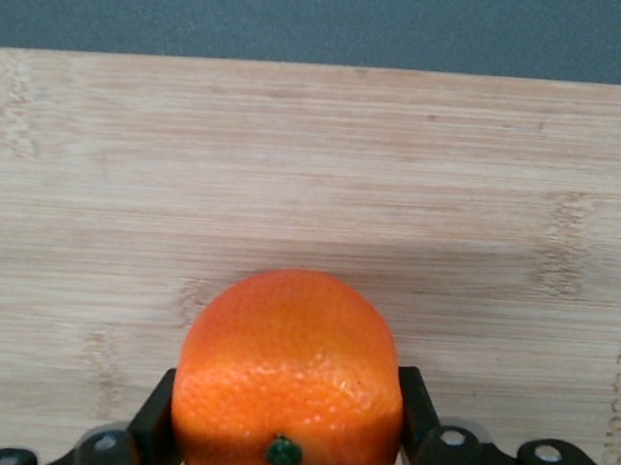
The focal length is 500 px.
From where this photo was taken, how far away is the orange @ 287,393 (inches)? Leave out the unit.
Answer: 4.7
I want to know how far the spot at pixel 472,443 is from the camera. I need it in inches. Leave out the unit.
Answer: 4.3
Camera-to-spot at pixel 211,129 range (inches)? Leave out the unit.
Answer: 6.5
Please report the distance between the lens and the spot at pixel 7,456. I need it in inches. Leave out the unit.
Answer: 4.3
distance camera the spot at pixel 481,14
I need it in inches. Leave out the unit.
Answer: 6.5
Quick sanity check: the spot at pixel 47,425 more than 10 inches out from the camera? Reply YES or NO.
Answer: NO
Estimate depth: the spot at pixel 5,84. I need it in inches. Leave out the unit.
Answer: 6.5
